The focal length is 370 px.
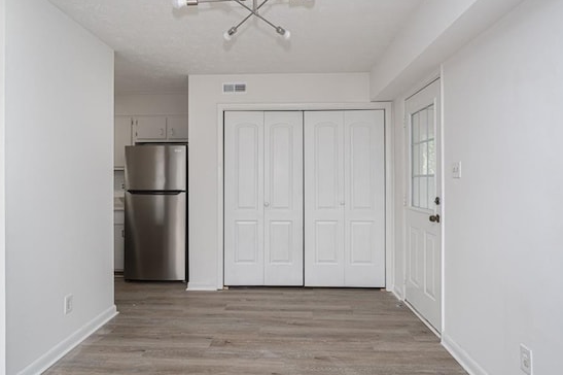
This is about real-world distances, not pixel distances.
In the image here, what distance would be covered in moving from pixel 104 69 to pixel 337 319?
9.79ft

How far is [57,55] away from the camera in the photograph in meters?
2.53

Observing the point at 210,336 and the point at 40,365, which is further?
the point at 210,336

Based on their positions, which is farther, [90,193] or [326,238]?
[326,238]

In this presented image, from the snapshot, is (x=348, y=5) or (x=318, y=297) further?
(x=318, y=297)

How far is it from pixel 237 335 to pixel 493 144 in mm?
2240

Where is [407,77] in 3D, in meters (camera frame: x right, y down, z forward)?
(1.07, -0.94, 3.20)

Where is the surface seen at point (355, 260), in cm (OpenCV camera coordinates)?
(84, 82, 426)

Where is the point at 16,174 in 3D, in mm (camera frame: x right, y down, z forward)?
(-1539, -75, 2129)

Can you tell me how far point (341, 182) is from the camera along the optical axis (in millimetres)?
4238

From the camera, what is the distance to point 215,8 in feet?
8.35

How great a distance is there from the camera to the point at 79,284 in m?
2.82

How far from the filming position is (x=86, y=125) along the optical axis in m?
2.92

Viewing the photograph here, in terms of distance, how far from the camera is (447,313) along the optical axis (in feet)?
9.11

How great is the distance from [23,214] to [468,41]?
2.94m

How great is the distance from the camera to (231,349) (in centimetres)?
269

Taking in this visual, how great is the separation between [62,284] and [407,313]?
287cm

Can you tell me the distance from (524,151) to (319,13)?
1612mm

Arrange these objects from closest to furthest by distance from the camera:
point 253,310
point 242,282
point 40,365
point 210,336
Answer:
point 40,365
point 210,336
point 253,310
point 242,282

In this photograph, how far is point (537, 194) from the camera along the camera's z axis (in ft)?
5.77

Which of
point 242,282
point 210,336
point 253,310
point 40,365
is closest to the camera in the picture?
point 40,365

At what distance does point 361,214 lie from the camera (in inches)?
167

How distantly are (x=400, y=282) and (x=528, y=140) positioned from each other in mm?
2470
